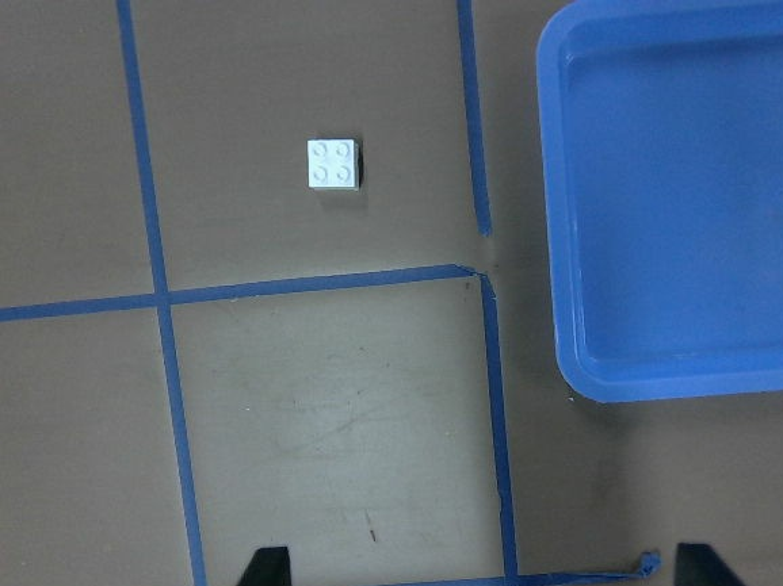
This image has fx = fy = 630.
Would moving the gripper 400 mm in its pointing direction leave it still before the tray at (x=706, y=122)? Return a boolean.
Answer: False
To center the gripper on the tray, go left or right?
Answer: right
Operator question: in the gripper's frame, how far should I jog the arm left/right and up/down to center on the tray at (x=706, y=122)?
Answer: Right by 172 mm, up by 167 mm
